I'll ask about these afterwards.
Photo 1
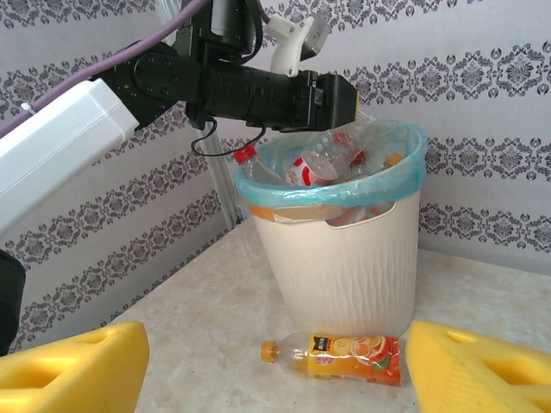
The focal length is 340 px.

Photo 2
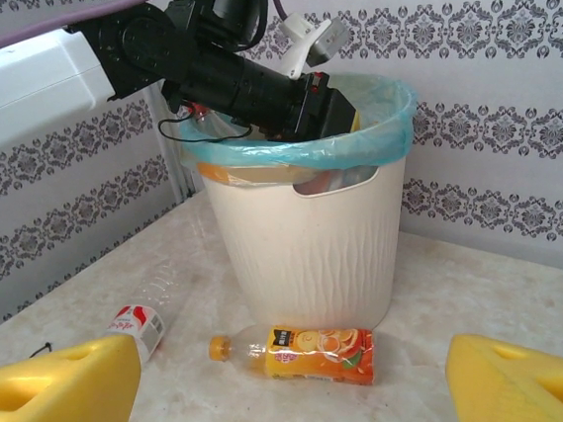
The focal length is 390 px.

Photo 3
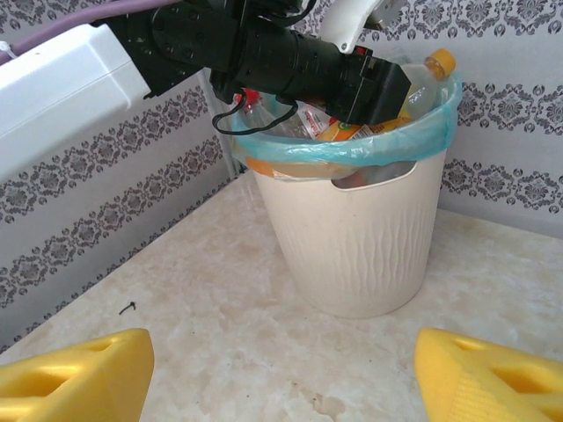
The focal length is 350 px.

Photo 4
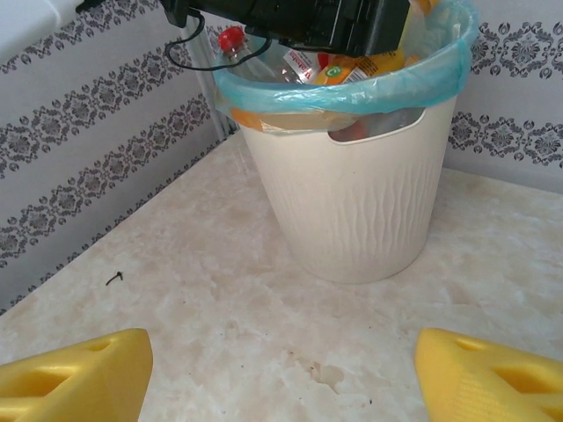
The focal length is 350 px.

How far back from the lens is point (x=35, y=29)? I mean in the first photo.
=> Approximately 61 centimeters.
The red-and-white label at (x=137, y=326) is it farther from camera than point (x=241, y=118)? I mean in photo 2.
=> Yes
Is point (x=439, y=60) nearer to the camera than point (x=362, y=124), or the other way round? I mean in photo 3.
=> That would be point (x=362, y=124).
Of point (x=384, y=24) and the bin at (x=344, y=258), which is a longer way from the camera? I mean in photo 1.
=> Point (x=384, y=24), it's more distant.
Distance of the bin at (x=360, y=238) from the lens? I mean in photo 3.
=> Maybe 40 centimeters.
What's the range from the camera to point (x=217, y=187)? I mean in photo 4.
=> It's about 72 centimeters away.
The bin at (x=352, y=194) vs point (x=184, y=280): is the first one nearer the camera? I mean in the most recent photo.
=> Yes
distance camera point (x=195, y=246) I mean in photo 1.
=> Close to 96 centimeters.
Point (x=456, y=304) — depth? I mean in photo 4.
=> It's about 44 centimeters away.
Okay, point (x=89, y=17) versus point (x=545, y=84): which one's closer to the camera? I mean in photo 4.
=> Point (x=545, y=84), it seems.
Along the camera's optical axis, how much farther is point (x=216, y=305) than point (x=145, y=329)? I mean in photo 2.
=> About 9 centimeters.
